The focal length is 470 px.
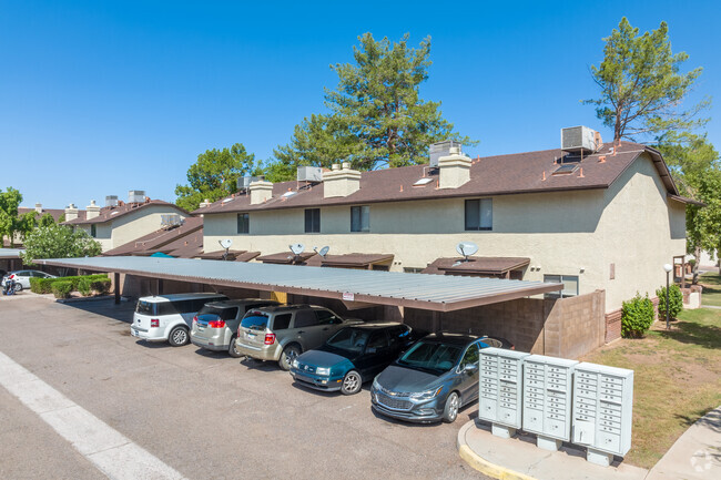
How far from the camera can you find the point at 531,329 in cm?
1472

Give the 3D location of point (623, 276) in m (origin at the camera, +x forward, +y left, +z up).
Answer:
(18.58, -10.30, -1.43)

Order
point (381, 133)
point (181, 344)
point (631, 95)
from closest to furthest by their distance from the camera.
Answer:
1. point (181, 344)
2. point (631, 95)
3. point (381, 133)

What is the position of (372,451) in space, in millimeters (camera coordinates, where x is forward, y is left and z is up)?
(8820, -216, -3934)

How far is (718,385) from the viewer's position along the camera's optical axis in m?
12.4

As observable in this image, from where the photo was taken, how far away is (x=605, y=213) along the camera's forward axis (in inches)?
676

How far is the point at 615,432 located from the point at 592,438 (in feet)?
1.23

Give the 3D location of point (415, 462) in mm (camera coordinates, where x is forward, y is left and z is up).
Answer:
(8359, -966, -3924)

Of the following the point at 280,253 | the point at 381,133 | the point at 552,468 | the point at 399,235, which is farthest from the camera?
the point at 381,133

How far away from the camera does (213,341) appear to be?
52.2 ft

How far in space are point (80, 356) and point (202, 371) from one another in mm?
5310

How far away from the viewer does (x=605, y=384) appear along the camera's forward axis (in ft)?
26.5

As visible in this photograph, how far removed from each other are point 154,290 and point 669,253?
29877 millimetres

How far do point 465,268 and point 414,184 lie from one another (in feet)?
22.3

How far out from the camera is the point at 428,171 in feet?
83.1

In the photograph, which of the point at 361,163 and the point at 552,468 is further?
the point at 361,163

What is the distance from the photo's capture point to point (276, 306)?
54.7ft

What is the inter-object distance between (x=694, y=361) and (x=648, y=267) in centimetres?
738

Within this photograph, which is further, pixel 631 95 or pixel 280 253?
pixel 631 95

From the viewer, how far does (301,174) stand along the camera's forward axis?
31625 millimetres

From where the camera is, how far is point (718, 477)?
7438mm

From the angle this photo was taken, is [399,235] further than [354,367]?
Yes

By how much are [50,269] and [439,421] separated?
46740mm
